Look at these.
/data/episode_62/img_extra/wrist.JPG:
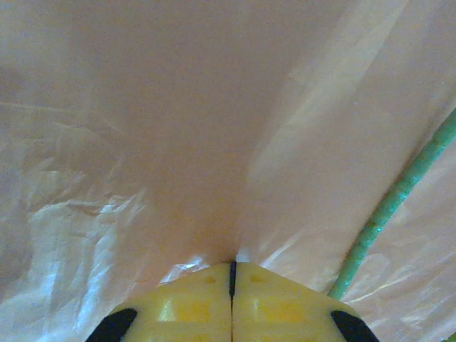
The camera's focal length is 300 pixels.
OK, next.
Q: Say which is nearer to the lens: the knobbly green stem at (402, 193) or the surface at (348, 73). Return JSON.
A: {"value": "surface at (348, 73)"}
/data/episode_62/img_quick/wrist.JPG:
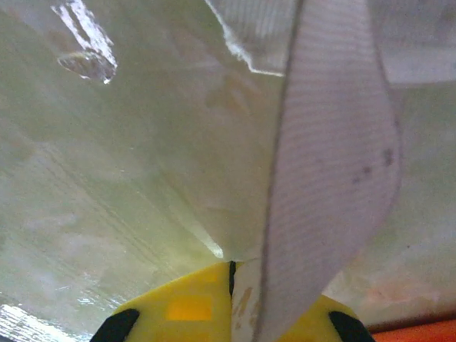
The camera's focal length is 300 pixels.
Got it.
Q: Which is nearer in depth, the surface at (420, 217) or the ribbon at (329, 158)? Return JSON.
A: {"value": "ribbon at (329, 158)"}
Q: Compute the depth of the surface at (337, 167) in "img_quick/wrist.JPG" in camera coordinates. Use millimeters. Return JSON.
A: {"value_mm": 64}
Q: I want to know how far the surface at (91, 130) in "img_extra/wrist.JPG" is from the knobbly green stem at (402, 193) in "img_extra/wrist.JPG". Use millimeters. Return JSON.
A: {"value_mm": 94}
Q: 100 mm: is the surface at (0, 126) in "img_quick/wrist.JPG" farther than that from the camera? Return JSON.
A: {"value": false}
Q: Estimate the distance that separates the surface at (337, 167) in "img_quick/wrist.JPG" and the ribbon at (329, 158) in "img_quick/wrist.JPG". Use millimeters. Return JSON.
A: {"value_mm": 3}
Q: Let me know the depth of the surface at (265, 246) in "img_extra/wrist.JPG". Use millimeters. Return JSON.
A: {"value_mm": 93}
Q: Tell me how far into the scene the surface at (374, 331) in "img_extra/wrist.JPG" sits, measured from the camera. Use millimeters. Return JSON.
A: {"value_mm": 148}
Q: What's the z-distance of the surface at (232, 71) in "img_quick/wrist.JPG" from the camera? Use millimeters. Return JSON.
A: {"value_mm": 56}
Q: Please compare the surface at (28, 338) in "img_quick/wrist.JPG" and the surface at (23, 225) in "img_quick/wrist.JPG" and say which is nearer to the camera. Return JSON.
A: {"value": "surface at (23, 225) in \"img_quick/wrist.JPG\""}
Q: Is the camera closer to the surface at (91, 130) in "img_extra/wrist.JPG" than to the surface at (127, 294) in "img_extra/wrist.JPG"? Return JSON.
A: {"value": true}
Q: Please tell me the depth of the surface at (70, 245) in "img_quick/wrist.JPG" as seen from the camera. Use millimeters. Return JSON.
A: {"value_mm": 91}
